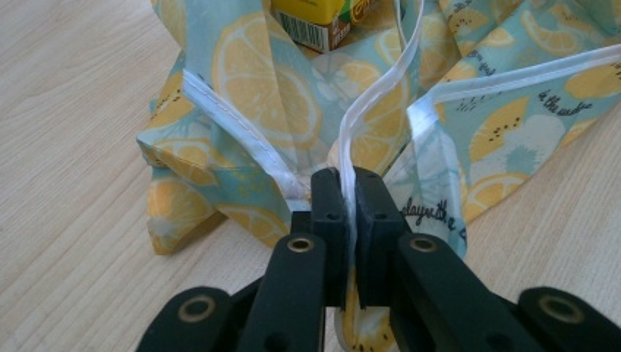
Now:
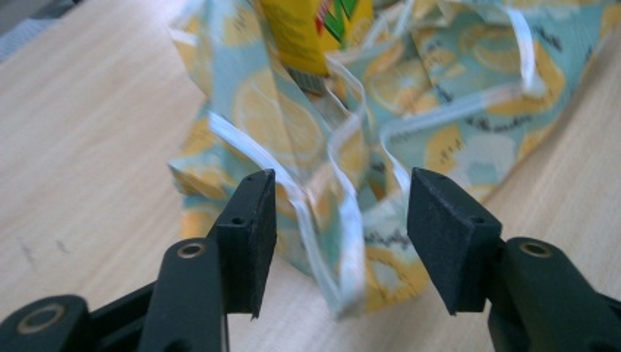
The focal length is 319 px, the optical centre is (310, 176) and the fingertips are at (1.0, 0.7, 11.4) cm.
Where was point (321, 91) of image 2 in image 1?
[320, 46]
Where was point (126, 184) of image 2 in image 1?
[78, 146]
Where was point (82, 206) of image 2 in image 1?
[20, 172]
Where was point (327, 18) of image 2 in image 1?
out of view
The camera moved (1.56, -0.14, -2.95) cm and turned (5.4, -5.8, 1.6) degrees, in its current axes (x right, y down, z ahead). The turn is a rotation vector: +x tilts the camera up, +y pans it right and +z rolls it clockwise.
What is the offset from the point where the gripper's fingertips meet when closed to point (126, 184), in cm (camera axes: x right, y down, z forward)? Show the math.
Match in image 1: (78, 146)
Lens distortion: small
Without the rotation = (78, 146) rotated by (-5.4, 5.8, -1.6) degrees = (125, 183)
Parallax in x = 125 − 126 = -1 px, too small to triangulate
Estimated depth ≈ 23.9 cm
Right of the camera = (x − centre x) × depth / focal length = (126 − 310) × 23.9 / 319 = -13.8 cm
Down from the camera = (y − centre y) × depth / focal length = (184 − 176) × 23.9 / 319 = 0.6 cm
Offset = (right, down, depth) − fingertips = (-13.8, 0.6, 23.9) − (1.0, 0.7, 11.4) = (-14.8, -0.1, 12.5) cm
Between the fingers? no
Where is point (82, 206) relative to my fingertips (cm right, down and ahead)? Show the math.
Match in image 1: (20, 172)
Lens distortion: small
Without the rotation = (20, 172) rotated by (-5.4, 5.8, -1.6) degrees = (74, 208)
Parallax in x = 74 − 82 = -8 px, too small to triangulate
Estimated depth ≈ 23.8 cm
Right of the camera ≈ -17.2 cm
Down from the camera ≈ 2.2 cm
Offset = (right, down, depth) − fingertips = (-17.2, 2.2, 23.8) − (1.0, 0.7, 11.4) = (-18.2, 1.5, 12.4) cm
Between the fingers? no
